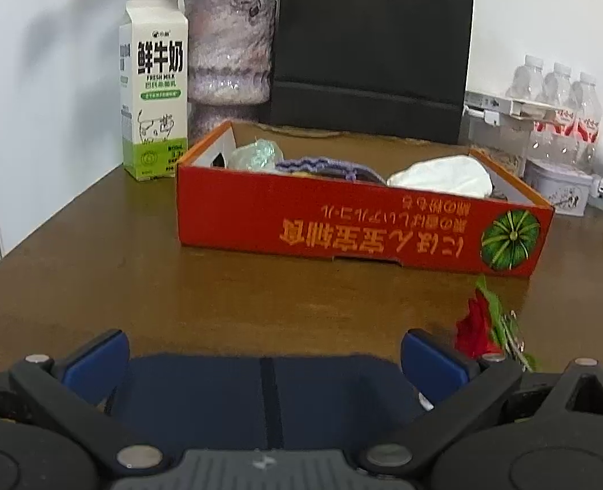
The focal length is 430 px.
Question: What is the distance between the camera and the table at (132, 281) (centimeters)? A rough figure will do.
Answer: Close to 30 cm.

Question: For the log: distance between the dark blue zip case at (268, 404) and the table at (132, 281) (centimeters)? A rough figure will do.
Answer: My estimate is 17 cm.

Question: Is point (125, 261) nearer to the camera than the dark blue zip case at (268, 404), or the other way round?
Answer: That would be the dark blue zip case at (268, 404).

